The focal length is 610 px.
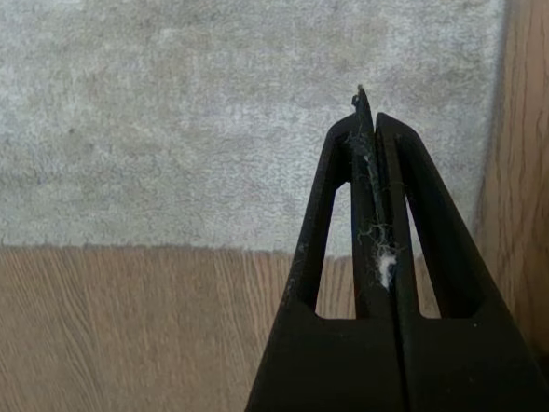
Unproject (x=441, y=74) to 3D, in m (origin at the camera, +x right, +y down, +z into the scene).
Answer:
(0.126, -0.100, 0.444)

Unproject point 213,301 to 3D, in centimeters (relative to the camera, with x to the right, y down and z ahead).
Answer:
(-5.6, 8.8, 57.9)

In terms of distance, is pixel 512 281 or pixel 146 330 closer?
pixel 512 281

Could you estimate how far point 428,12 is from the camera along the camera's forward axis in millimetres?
425

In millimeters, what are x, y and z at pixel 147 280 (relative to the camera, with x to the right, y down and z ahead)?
(-116, 67, 572)

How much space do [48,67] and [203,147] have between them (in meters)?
0.13

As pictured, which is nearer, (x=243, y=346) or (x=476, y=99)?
(x=476, y=99)

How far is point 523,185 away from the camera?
1.627 ft

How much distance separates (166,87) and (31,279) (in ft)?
0.79

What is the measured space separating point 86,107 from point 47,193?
3.55 inches

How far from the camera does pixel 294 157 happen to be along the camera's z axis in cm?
48.8

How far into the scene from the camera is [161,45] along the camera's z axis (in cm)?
45.8

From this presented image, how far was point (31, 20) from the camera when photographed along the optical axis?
0.46m

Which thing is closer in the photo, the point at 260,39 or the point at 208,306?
the point at 260,39

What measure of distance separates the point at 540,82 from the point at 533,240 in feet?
0.47

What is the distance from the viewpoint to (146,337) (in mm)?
606

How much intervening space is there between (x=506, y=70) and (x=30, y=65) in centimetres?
37.1

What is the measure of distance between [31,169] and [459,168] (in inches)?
13.98

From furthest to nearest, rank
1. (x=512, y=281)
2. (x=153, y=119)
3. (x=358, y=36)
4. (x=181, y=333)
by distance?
(x=181, y=333) > (x=512, y=281) > (x=153, y=119) > (x=358, y=36)

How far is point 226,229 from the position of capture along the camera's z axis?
525 millimetres

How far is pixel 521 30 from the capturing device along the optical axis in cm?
43.7

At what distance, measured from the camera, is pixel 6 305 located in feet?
1.98

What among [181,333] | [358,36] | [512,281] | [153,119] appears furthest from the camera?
[181,333]
